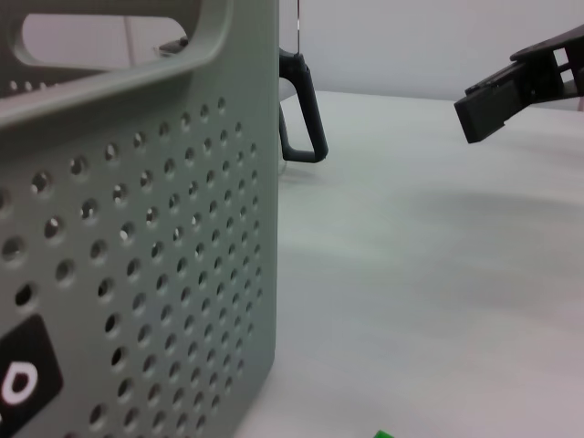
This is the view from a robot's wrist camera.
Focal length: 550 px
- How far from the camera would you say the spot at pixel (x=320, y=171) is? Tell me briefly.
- Its depth is about 521 millimeters.
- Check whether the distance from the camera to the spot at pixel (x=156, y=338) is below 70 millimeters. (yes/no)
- no
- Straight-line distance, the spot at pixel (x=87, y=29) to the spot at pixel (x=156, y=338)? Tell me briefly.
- They're about 379 millimeters apart.
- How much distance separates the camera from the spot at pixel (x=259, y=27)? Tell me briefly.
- Approximately 183 millimeters.
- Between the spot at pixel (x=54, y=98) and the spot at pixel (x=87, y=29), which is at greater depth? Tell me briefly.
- It would be the spot at pixel (x=87, y=29).
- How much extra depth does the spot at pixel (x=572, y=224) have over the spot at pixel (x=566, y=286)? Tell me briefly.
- The spot at pixel (x=572, y=224) is farther by 75 millimeters.
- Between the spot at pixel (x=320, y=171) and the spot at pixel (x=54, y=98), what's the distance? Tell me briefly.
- Around 426 millimeters, point to point.
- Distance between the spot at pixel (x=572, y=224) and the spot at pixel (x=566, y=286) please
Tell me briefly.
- My estimate is 94 millimeters.
